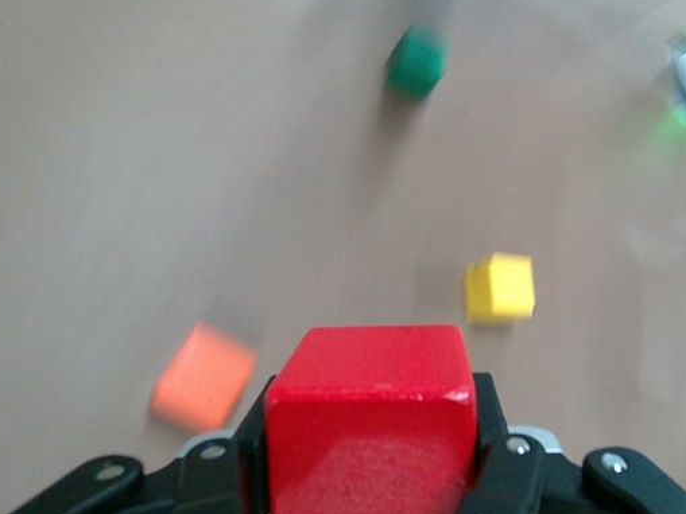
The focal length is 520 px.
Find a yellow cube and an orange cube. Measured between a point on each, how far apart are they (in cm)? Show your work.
Yellow cube: pixel (500, 291), depth ≈ 50.2 cm
Orange cube: pixel (198, 392), depth ≈ 35.6 cm
Gap in the image plane ≈ 23.5 cm
Depth gap = 50.2 - 35.6 = 14.6 cm
Straight-line distance = √(gap in the image plane² + depth gap²) = √(23.5² + 14.6²) = 27.7 cm
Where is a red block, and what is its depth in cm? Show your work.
Location: (372, 405)
Opposite edges: (267, 423), (476, 423)
Size in pixels = 476 - 267 = 209 px
True size ≈ 4.6 cm
Distance = focal length · true size / size in pixels = 520 · 4.6 / 209 = 11.4 cm
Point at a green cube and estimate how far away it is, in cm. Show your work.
Location: (417, 62)
Opposite edges: (399, 95), (433, 35)
Size in pixels = √((433 - 399)² + (95 - 35)²) = 69 px
True size ≈ 7.8 cm
Distance = focal length · true size / size in pixels = 520 · 7.8 / 69 = 58.8 cm
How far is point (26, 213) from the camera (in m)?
0.39
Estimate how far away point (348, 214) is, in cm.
51.9
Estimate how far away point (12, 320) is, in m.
0.36
